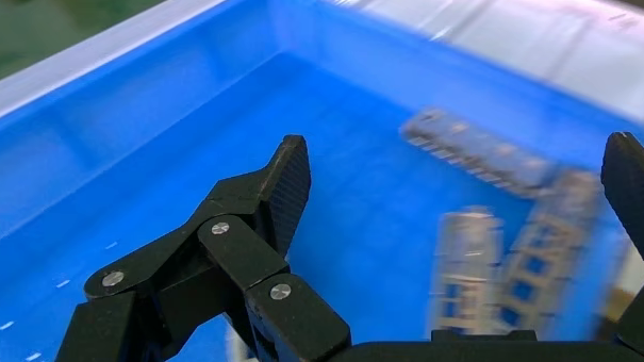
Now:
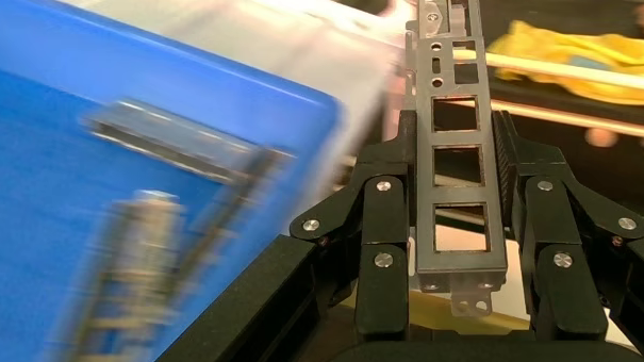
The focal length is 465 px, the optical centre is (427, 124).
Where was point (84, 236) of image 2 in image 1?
[420, 236]
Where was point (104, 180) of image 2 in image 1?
[426, 184]
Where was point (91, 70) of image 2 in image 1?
[406, 80]
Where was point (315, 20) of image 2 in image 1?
[576, 18]
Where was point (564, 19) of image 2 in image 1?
out of view
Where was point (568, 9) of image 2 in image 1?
out of view
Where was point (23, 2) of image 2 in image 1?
[361, 21]
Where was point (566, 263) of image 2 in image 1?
on the gripper
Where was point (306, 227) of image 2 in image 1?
on the gripper
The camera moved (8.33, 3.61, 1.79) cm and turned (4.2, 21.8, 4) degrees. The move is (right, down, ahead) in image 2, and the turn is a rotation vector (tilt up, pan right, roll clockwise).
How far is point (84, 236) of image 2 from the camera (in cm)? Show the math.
Match in image 1: (420, 236)
Lens distortion: small
Without the rotation = (420, 236) rotated by (-4.2, -21.8, -4) degrees = (241, 291)
Parallax in x = 241 - 84 = 157 px
Pixels from centre = 241 - 427 = -186 px
Depth = (focal length * move right - pixels from centre * move ahead) / parallax = (465 * 8.33 - (-186) * 1.79) / 157 = (3873.45 - (-332.94)) / 157 = 4206.39 / 157 = 26.8 cm
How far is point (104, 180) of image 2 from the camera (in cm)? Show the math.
Match in image 1: (426, 184)
Lens distortion: small
Without the rotation = (426, 184) rotated by (-4.2, -21.8, -4) degrees = (245, 232)
Parallax in x = 245 - 104 = 141 px
Pixels from centre = 245 - 427 = -182 px
Depth = (focal length * move right - pixels from centre * move ahead) / parallax = (465 * 8.33 - (-182) * 1.79) / 141 = (3873.45 - (-325.78)) / 141 = 4199.23 / 141 = 29.8 cm
